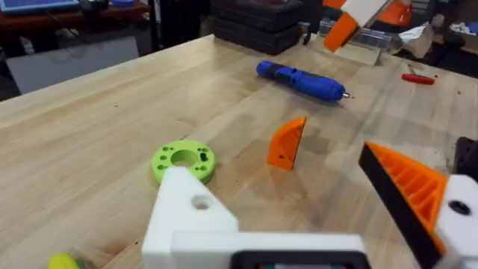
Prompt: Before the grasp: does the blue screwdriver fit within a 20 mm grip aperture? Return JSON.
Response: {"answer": false}

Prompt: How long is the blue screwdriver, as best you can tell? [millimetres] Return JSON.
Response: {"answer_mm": 227}

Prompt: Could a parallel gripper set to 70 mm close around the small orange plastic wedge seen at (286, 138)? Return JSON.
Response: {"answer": true}

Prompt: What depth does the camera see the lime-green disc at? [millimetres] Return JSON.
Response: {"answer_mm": 404}

